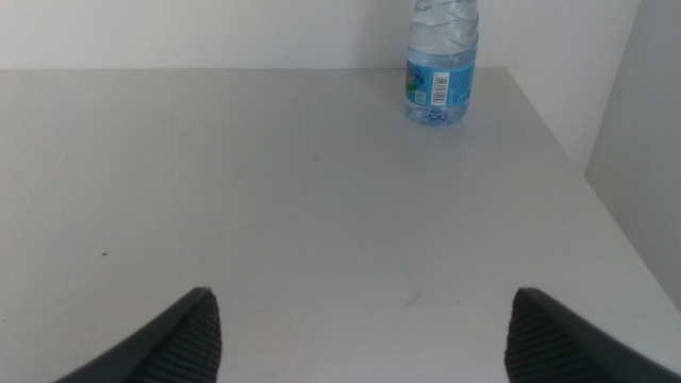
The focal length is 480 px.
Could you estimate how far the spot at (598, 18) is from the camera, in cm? 56.0 cm
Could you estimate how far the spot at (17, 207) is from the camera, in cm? 38.4 cm
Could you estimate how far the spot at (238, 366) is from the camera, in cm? 26.9 cm
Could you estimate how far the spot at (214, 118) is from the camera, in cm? 51.1 cm
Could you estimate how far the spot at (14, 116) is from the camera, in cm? 51.1 cm
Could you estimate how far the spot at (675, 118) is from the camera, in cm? 49.3 cm
